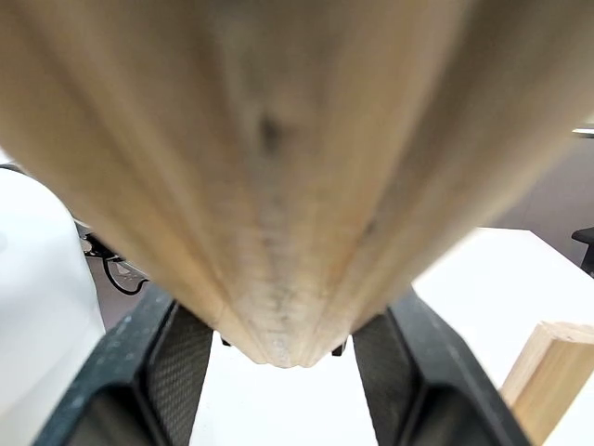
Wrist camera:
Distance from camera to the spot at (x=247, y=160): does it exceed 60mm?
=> No.
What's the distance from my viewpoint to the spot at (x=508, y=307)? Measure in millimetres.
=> Around 521mm.
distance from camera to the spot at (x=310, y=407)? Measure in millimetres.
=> Around 359mm.
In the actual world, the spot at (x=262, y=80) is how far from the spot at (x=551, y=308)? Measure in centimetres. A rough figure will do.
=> Around 69cm.
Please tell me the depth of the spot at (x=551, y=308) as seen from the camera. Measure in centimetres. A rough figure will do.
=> Around 52cm.
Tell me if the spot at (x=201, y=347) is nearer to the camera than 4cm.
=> No.
